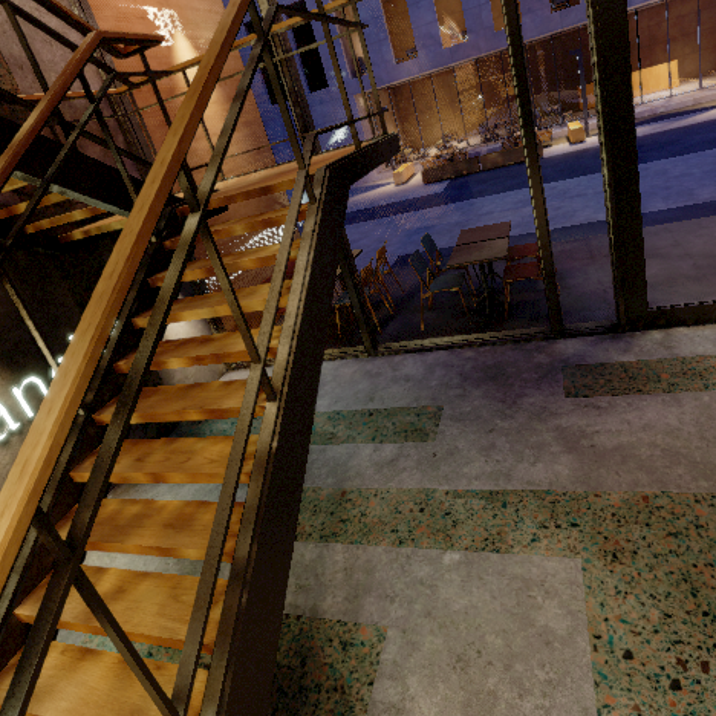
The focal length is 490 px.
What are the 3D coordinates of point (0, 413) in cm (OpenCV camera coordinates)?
(-274, 40, 386)

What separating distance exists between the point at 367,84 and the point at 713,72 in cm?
1614

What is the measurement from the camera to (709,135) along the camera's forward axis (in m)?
12.0

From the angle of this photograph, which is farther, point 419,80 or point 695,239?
point 419,80

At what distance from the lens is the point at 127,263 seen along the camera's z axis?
1468mm

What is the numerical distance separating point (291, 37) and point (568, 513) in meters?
22.1

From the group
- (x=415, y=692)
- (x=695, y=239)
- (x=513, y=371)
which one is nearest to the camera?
(x=415, y=692)

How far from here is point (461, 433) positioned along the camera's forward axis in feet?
13.2

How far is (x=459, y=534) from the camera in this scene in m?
3.19

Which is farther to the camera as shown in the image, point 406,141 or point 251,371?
point 406,141

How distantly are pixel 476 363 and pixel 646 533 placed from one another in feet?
7.47

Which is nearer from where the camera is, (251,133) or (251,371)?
(251,371)

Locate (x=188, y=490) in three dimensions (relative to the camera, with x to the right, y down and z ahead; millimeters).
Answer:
(-1464, 1115, 4412)

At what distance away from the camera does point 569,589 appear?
270 cm

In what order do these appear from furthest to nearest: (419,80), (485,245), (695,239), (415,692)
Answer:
(419,80)
(695,239)
(485,245)
(415,692)

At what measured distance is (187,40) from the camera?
19.8ft

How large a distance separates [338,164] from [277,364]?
1446mm

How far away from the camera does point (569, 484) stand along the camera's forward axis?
328cm

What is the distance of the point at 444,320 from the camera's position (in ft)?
19.4

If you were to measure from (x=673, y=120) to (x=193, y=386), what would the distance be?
18.4m

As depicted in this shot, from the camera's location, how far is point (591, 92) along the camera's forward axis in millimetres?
21376

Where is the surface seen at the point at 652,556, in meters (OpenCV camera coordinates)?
(1.57, 1.03, 2.72)

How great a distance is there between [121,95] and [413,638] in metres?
5.56
